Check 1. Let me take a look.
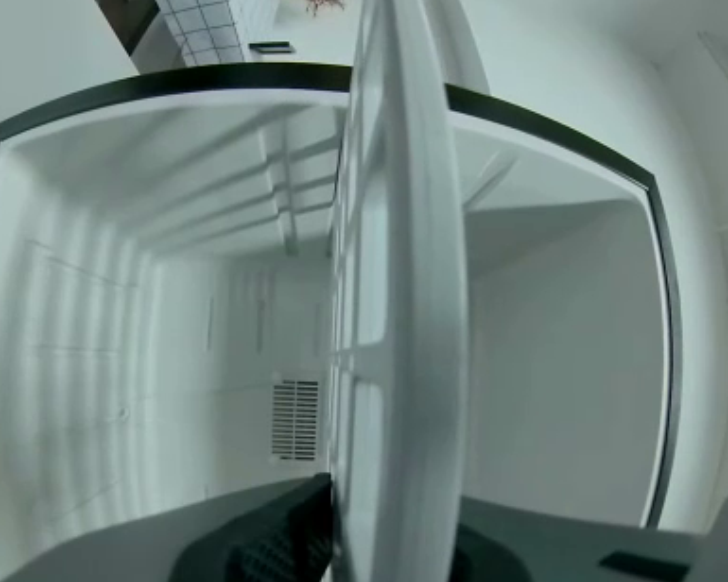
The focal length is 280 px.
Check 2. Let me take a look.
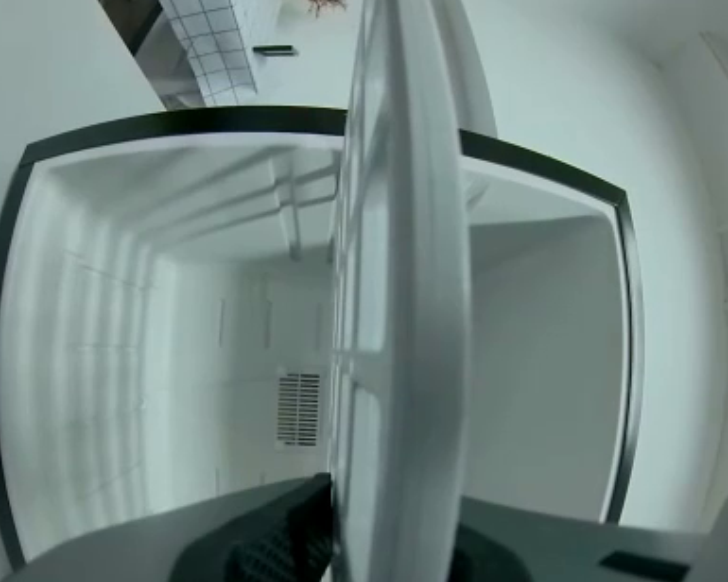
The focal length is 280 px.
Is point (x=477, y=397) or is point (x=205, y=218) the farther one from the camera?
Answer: point (x=477, y=397)
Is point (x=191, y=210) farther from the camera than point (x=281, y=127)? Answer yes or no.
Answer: yes
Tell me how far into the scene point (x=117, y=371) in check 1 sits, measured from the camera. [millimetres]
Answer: 216 mm
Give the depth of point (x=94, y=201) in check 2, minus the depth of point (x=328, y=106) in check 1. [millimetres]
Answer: 42 mm
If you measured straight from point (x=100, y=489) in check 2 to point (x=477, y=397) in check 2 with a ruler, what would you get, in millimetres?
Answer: 420 mm
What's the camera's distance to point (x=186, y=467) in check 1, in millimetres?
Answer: 251 mm
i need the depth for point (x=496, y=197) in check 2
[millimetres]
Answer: 192 mm
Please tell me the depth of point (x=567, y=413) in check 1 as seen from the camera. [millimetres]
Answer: 193 mm
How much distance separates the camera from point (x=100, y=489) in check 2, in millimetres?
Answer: 165 mm
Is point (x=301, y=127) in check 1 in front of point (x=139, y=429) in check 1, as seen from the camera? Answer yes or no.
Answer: yes
